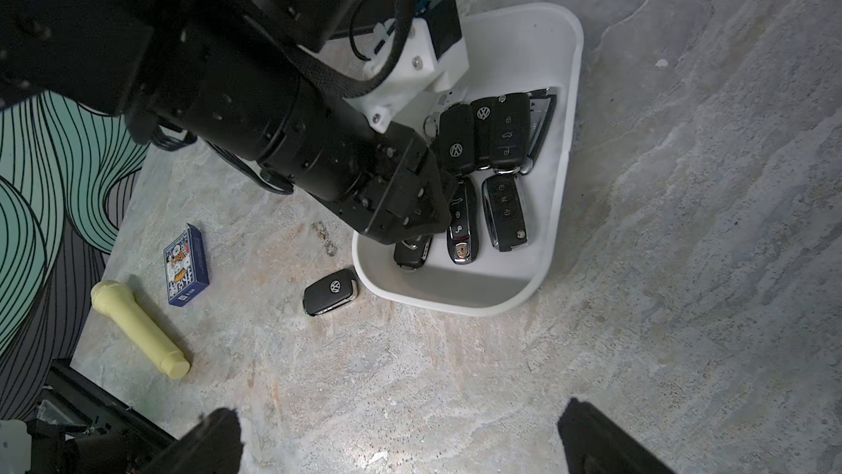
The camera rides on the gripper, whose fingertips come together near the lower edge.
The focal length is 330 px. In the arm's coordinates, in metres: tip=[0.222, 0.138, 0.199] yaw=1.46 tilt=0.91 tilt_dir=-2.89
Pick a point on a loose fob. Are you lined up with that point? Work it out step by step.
Loose fob: pixel (330, 294)
Going straight down, the gripper lands at: (502, 435)
Gap right in the picture ≈ -0.167 m
Gap up in the picture ≈ 0.128 m
Picture right, in the arm's axes = (cos(yaw), sin(yaw)) = (cos(1.46), sin(1.46)) = (0.111, 0.994)
Picture up, in the arm's axes = (-sin(yaw), cos(yaw)) = (-0.994, 0.111)
Move = gap right × picture right + gap up × picture up = -0.167 × (0.111, 0.994) + 0.128 × (-0.994, 0.111) = (-0.146, -0.152) m
New position = tip + move = (0.222, 0.138) + (-0.146, -0.152) = (0.076, -0.014) m
Distance to move = √((-0.146)² + (-0.152)²) = 0.211 m
Lined up (within 0.02 m)? 0.211 ≥ 0.02, so no
